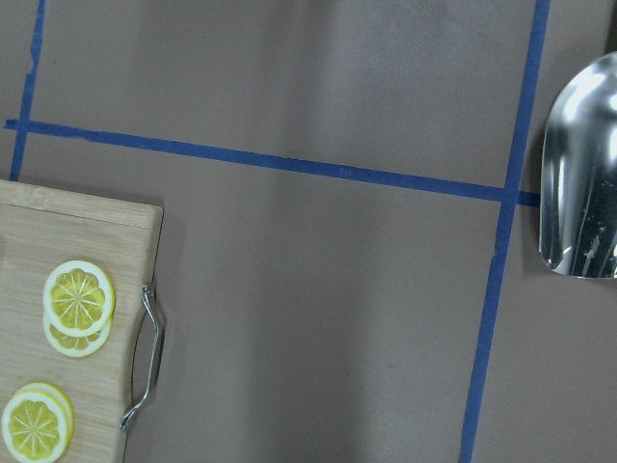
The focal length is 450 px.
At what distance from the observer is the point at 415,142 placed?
334 millimetres

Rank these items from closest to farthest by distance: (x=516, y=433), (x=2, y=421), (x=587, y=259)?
1. (x=587, y=259)
2. (x=516, y=433)
3. (x=2, y=421)

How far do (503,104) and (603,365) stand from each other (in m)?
0.199

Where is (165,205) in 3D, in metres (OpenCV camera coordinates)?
(-0.117, -0.020, 0.362)

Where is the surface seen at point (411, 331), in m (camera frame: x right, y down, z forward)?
(0.076, 0.076, 0.333)

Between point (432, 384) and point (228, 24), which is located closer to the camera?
point (432, 384)

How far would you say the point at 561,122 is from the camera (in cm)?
29.2

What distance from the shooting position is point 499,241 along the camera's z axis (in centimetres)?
32.5

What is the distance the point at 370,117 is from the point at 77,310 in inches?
10.67

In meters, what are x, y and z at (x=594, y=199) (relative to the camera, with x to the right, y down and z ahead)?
(0.187, -0.020, 0.293)

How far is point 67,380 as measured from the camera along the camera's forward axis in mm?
354

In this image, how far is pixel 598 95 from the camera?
28.3cm

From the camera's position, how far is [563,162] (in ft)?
0.971

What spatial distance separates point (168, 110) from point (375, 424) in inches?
11.65

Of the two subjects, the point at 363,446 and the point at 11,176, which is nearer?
the point at 363,446

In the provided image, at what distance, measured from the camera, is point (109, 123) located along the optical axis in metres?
0.370

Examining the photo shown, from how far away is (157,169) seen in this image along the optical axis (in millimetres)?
363

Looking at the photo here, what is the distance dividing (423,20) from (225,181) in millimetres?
195

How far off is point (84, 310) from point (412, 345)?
0.829ft

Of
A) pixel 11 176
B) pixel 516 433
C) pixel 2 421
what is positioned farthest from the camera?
pixel 11 176

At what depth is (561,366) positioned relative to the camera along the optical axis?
0.318 m

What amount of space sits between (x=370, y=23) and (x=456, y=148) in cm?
11.5

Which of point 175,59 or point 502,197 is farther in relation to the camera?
point 175,59
